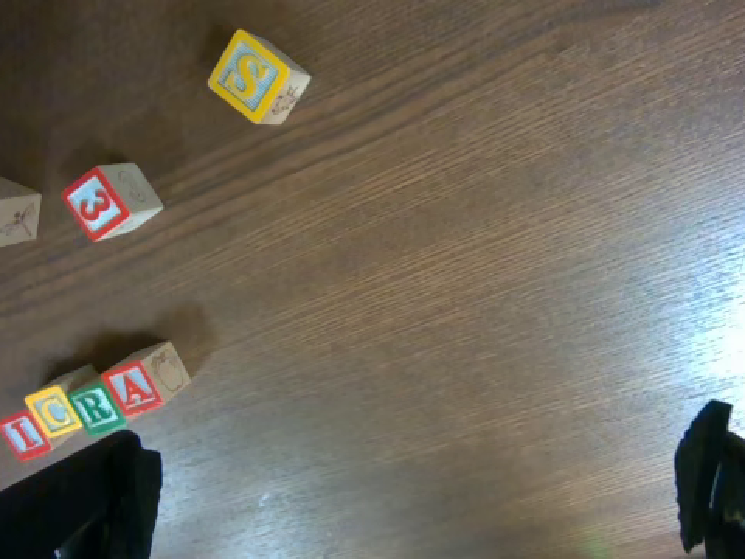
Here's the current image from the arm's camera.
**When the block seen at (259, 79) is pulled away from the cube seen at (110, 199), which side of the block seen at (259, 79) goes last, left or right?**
Left

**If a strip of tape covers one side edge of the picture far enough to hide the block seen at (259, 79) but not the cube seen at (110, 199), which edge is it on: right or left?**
Right

